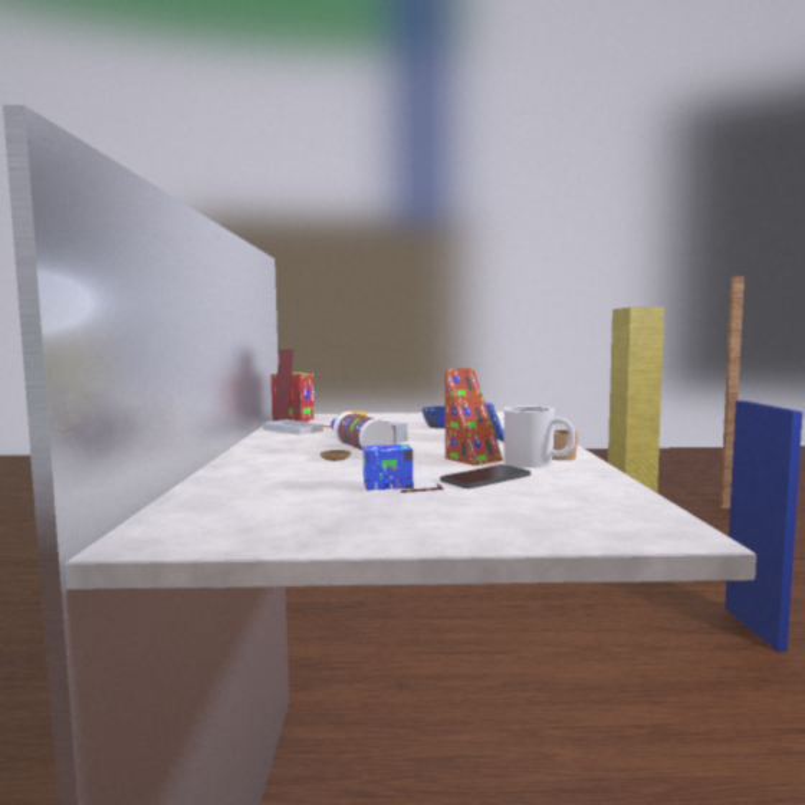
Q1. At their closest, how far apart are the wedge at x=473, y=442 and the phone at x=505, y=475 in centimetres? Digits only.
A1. 4.2

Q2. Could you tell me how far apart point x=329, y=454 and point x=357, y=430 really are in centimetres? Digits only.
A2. 7.0

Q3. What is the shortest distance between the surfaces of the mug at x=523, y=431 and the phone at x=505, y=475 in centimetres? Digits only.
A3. 2.5

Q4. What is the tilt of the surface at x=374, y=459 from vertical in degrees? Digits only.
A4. 0

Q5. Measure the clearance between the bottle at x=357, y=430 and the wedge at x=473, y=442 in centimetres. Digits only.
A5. 11.1

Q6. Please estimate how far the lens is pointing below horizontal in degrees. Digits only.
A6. 6

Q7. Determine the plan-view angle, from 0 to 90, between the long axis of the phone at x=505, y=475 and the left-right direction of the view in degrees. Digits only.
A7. 37

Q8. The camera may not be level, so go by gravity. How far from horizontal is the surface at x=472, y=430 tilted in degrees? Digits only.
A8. 65

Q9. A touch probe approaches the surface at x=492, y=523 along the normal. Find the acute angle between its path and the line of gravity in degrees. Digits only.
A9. 0

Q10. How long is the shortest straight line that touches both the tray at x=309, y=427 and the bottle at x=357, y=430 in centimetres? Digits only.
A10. 10.7

